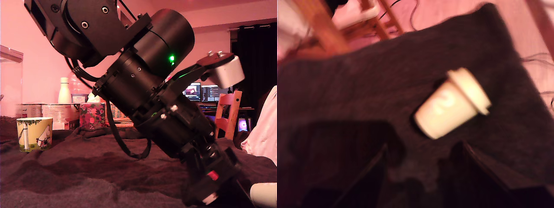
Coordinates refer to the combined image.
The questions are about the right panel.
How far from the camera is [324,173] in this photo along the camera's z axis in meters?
0.146

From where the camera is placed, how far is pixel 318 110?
165mm

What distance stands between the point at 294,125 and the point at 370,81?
7.2 centimetres

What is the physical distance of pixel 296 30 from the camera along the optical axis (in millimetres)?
323

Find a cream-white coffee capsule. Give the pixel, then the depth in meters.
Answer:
(452, 104), 0.121 meters

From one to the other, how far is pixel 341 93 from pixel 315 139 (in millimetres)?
43

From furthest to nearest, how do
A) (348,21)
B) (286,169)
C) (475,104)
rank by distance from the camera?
(348,21) → (286,169) → (475,104)

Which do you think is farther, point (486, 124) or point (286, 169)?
point (286, 169)

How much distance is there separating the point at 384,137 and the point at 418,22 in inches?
45.66

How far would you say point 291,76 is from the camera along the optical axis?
0.603 feet

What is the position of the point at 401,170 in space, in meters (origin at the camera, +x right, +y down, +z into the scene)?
(-0.011, 0.045, 0.135)

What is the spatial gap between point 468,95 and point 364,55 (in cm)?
11.2

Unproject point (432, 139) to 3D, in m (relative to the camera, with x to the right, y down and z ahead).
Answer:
(0.011, 0.023, 0.137)

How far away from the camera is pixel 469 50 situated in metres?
0.157

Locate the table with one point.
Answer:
[354,95]

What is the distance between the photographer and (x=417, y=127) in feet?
0.468

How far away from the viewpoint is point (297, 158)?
0.154 metres

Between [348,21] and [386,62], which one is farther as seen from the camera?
[348,21]

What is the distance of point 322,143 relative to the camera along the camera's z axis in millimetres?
154
